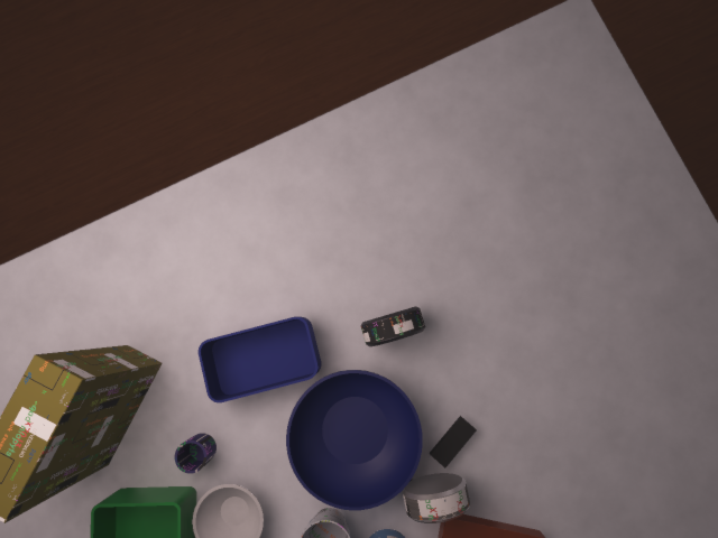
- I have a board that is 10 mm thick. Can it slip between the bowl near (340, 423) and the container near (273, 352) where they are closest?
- No.
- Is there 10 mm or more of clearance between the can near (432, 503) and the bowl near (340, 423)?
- No.
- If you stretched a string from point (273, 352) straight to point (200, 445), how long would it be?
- 155 mm.
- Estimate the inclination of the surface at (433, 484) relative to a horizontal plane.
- 90 deg.
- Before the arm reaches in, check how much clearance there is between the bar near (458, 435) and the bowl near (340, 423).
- 32 mm.
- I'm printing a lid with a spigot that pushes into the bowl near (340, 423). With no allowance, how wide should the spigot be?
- 171 mm.
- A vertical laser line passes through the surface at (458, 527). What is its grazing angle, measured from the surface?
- 89 deg.
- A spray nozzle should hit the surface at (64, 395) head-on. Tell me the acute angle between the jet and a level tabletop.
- 89 deg.
